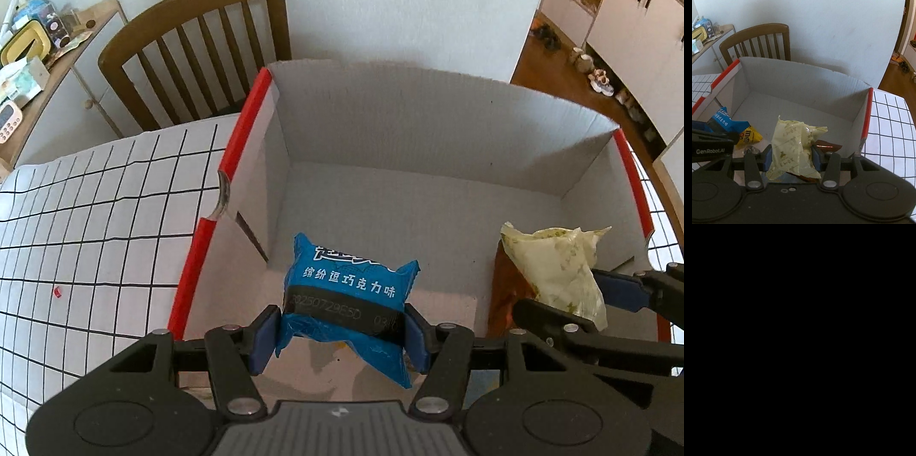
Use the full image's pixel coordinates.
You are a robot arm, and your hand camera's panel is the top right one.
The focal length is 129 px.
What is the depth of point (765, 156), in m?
0.100
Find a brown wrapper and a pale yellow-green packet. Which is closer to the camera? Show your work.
Brown wrapper: at (827, 145), depth ≈ 18.8 cm
Pale yellow-green packet: at (793, 148), depth ≈ 12.4 cm
Depths: 12.4 < 18.8
Closer: pale yellow-green packet
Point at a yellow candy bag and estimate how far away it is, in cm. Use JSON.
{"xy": [749, 136], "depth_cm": 23.4}
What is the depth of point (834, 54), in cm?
87.8
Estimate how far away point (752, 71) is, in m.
0.264
